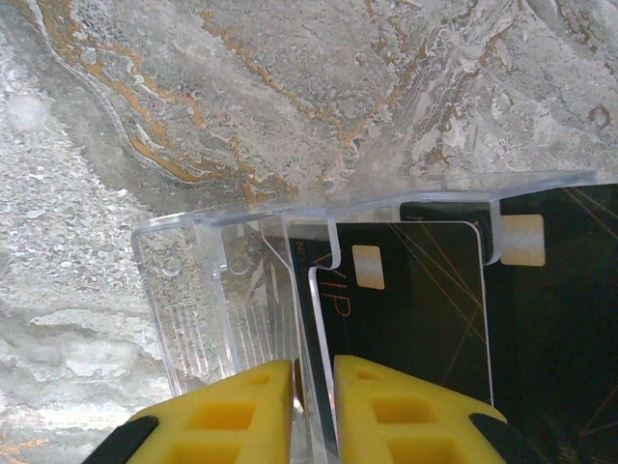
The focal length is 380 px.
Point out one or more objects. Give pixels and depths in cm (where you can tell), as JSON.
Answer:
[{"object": "credit cards", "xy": [555, 329], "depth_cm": 7.8}, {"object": "clear divider", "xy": [307, 319]}, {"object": "clear plastic rack", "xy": [193, 290]}]

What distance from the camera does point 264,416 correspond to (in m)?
0.065

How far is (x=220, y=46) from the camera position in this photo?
14.2 centimetres

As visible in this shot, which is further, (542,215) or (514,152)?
(514,152)

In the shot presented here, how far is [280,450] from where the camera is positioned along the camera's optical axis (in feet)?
0.227

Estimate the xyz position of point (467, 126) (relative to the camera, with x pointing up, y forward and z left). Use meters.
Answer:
(0.049, 0.174, -0.073)

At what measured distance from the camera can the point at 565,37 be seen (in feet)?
0.597

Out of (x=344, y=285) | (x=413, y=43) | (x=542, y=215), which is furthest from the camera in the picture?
(x=413, y=43)

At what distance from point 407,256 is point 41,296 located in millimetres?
132

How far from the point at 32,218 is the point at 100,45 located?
2.59 inches

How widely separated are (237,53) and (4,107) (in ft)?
0.268

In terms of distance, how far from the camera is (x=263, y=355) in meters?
0.161

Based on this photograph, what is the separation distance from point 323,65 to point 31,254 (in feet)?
0.431

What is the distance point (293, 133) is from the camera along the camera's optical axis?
15.3 centimetres

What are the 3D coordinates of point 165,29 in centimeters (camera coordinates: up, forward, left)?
(7.4, 13.6, 5.3)

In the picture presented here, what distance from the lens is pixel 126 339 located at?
0.480 ft

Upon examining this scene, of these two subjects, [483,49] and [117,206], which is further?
[483,49]

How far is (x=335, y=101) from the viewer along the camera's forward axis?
0.156 metres
